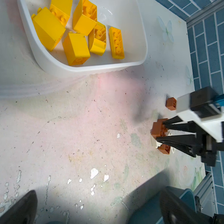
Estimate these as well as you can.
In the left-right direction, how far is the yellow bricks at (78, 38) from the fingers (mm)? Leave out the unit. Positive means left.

+31

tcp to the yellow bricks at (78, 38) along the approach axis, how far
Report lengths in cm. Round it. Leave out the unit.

20

